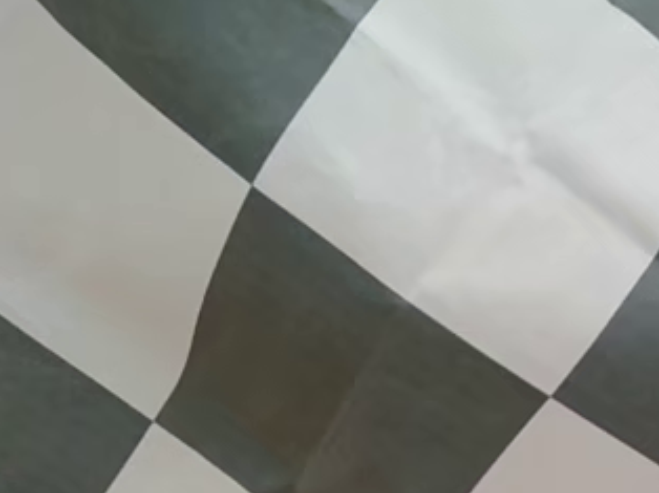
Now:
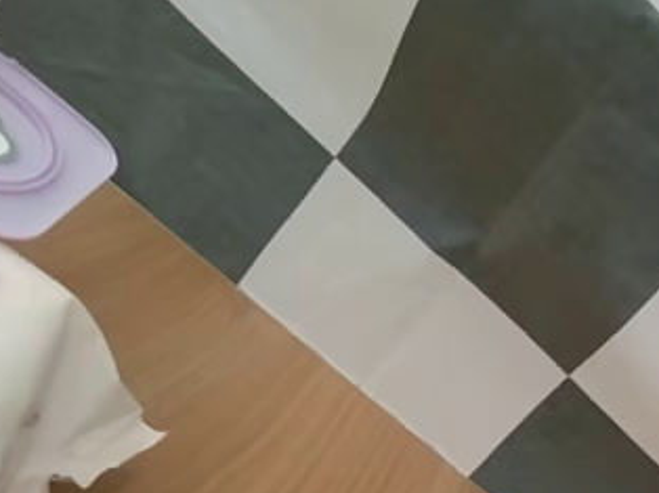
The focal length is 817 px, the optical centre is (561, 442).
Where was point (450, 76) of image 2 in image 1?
[242, 354]
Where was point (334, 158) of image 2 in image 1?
[153, 422]
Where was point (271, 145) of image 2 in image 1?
[92, 418]
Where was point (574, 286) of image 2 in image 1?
out of view
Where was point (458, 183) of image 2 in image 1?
[265, 437]
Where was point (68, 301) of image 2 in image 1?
out of view
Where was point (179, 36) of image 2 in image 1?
out of view
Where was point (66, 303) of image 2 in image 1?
out of view
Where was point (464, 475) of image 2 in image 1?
out of view
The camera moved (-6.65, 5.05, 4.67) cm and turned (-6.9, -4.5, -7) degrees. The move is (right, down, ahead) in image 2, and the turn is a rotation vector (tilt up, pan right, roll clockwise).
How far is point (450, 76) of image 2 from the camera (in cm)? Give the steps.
Same point in image 1: (242, 354)
Lens distortion: small
Without the rotation = (242, 354) rotated by (6.9, 4.5, 7) degrees = (326, 222)
Shift in y = 222 - 76 = 146 px
Pixels from centre = 222 - 442 = -220 px
Depth = (focal length * move down - pixels from centre * move ahead) / shift = (817 * 5.05 - (-220) * 4.67) / 146 = (4125.85 - (-1027.4)) / 146 = 5153.25 / 146 = 35.3 cm
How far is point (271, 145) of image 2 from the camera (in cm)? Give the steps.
Same point in image 1: (92, 418)
Lens distortion: small
Without the rotation = (92, 418) rotated by (6.9, 4.5, 7) degrees = (180, 270)
Shift in y = 270 - 145 = 125 px
Pixels from centre = 270 - 442 = -172 px
Depth = (focal length * move down - pixels from centre * move ahead) / shift = (817 * 5.05 - (-172) * 4.67) / 125 = (4125.85 - (-803.24)) / 125 = 4929.09 / 125 = 39.4 cm
